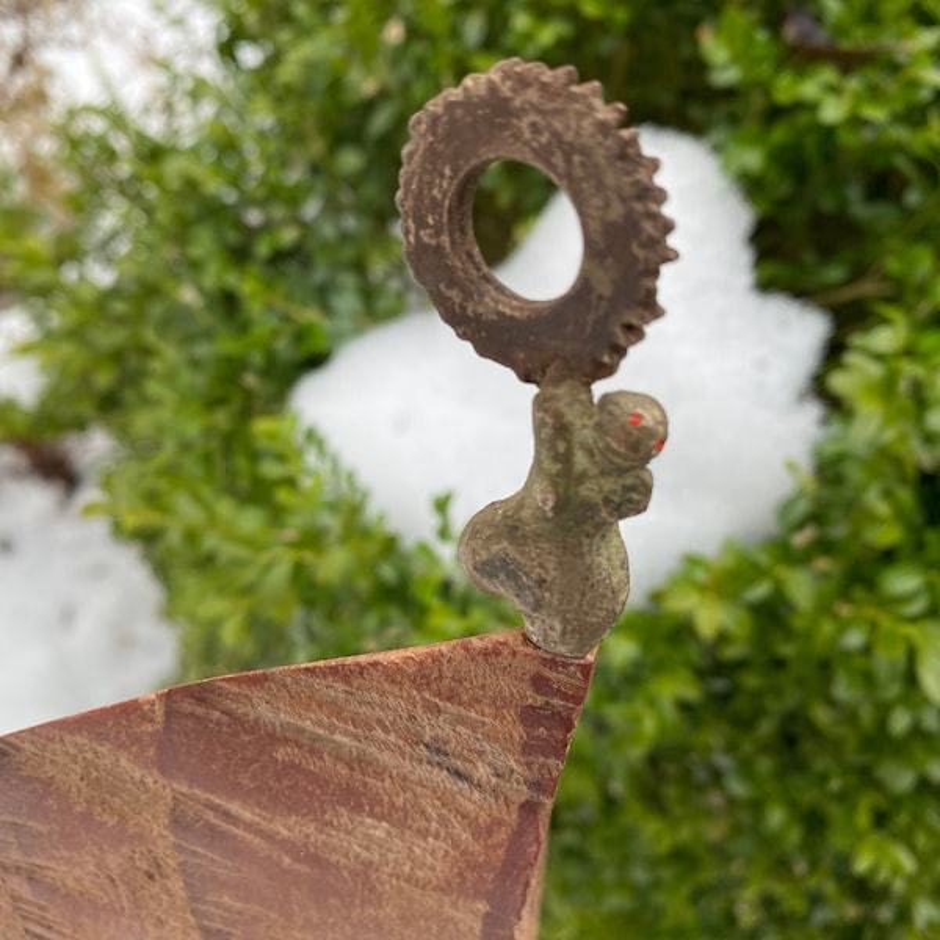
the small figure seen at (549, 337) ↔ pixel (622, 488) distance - 1.7 cm
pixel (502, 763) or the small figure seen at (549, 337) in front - the small figure seen at (549, 337)
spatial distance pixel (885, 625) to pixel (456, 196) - 10.6 cm
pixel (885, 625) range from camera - 21.5 cm
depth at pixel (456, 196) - 14.5 cm
